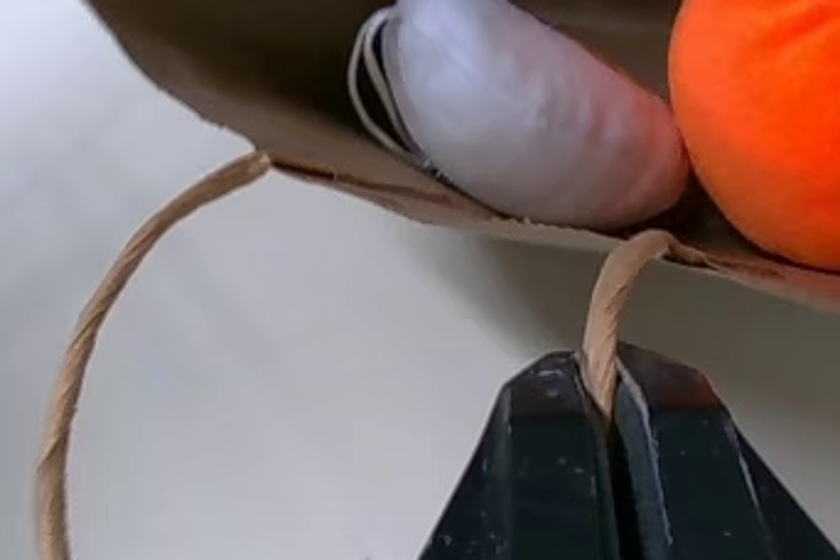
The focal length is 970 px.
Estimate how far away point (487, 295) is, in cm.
27.8
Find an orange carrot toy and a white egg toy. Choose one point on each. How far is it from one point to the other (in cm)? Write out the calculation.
Orange carrot toy: at (801, 84), depth ~ 17.9 cm
White egg toy: at (502, 106), depth ~ 20.7 cm
Offset in the image plane ~ 5.6 cm
Depth offset = 20.7 - 17.9 = 2.8 cm
Total distance = sqrt(offset in the image plane**2 + depth offset**2) = sqrt(5.6**2 + 2.8**2) = 6.3 cm
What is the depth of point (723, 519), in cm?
6.7
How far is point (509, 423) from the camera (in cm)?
7.6
